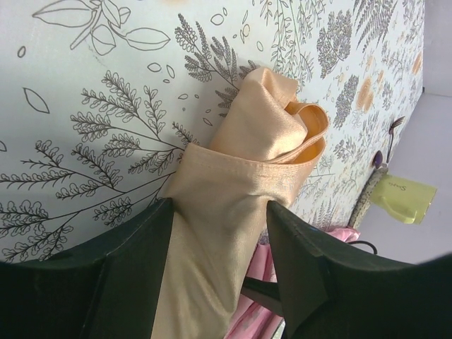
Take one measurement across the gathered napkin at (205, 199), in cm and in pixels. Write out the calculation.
Physical span: about 6.0 cm
Edge pixels: (172, 182), (262, 230)
Apparent span = sqrt((262 - 172)^2 + (230 - 182)^2) = 102 px
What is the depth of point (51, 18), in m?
0.084
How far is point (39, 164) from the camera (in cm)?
9.7
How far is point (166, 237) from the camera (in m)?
0.138
